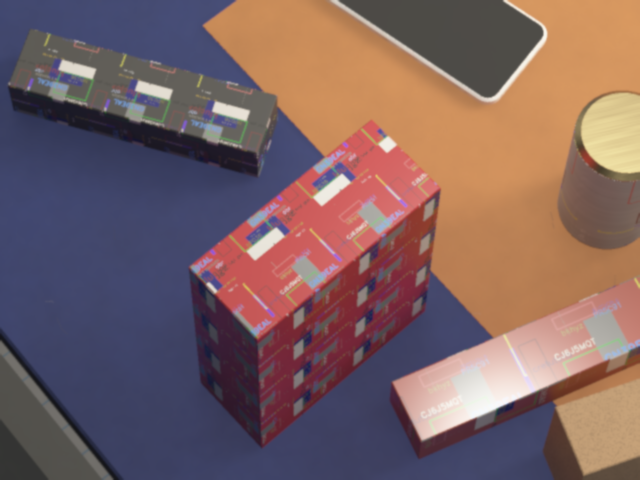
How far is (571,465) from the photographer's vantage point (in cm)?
158.0

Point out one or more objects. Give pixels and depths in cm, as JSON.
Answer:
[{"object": "box", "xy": [144, 102], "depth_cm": 171.1}]

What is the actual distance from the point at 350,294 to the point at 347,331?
62 mm

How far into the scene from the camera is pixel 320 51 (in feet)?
5.816

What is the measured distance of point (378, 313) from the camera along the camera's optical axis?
161.4 centimetres

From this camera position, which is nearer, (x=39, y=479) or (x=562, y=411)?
(x=39, y=479)

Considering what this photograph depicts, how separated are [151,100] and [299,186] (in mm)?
239

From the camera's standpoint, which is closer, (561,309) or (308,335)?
(308,335)

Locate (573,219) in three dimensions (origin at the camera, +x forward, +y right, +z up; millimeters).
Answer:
(1691, 174, 14)

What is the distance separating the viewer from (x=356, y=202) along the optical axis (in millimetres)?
1503

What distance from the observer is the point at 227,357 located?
5.116 feet

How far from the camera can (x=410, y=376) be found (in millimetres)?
1635

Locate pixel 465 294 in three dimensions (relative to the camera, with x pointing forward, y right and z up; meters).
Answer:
(1.700, 0.100, -0.038)

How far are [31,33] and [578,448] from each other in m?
0.489

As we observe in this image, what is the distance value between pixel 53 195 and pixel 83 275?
65 millimetres

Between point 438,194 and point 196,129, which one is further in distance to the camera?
point 196,129

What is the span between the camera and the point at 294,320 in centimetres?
149.1

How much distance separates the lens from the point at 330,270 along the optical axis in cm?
148.5
